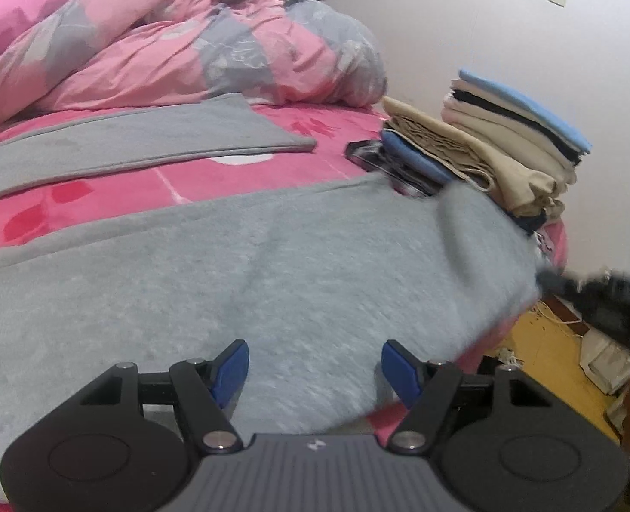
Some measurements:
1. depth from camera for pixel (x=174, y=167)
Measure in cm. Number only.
33.6
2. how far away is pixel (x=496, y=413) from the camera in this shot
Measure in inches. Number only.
2.5
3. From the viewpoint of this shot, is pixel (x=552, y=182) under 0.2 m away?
nope
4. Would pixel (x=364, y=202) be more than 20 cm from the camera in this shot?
yep
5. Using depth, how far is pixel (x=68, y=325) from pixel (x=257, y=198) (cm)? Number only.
19.7
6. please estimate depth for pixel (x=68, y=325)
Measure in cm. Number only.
14.2
